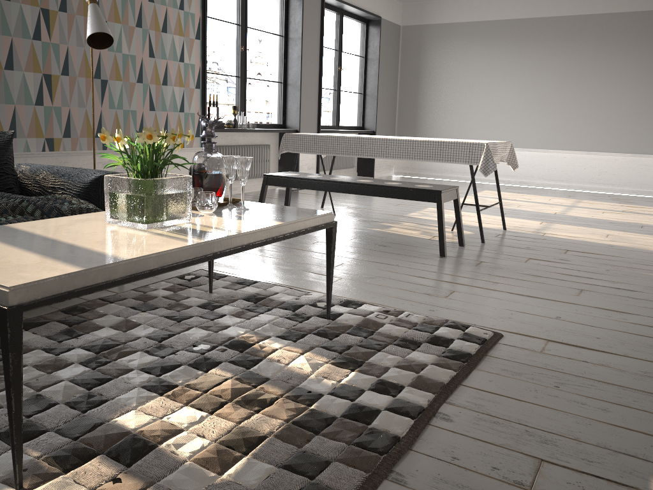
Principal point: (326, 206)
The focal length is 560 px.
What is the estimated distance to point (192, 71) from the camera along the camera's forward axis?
18.7 feet

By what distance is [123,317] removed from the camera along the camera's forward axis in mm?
2476

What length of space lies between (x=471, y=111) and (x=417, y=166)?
1324 millimetres

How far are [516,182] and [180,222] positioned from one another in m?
8.00

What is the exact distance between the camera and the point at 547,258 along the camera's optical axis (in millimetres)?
3961

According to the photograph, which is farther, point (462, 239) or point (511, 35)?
point (511, 35)

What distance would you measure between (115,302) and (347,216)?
309 cm

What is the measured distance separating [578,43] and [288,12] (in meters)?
4.46

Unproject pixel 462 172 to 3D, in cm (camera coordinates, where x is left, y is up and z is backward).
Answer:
(-231, 58, -962)

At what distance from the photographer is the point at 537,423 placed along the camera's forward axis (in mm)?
1730

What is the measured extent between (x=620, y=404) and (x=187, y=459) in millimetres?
1398

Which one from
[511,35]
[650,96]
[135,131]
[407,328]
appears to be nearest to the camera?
[407,328]

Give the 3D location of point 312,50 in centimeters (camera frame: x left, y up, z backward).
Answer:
(18, 208, -755)

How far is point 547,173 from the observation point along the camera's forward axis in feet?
29.3

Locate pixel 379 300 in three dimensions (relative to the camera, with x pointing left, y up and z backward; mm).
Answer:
(-271, -481, -2875)

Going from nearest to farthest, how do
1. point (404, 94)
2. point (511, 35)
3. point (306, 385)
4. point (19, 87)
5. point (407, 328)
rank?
point (306, 385), point (407, 328), point (19, 87), point (511, 35), point (404, 94)

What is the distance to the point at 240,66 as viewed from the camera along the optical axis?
6611mm

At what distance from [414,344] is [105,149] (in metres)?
3.63

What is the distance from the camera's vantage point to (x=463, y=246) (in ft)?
14.0

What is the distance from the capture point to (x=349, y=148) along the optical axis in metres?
4.87

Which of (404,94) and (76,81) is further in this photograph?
(404,94)

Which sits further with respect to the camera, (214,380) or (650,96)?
(650,96)

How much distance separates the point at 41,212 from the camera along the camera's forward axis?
8.78ft
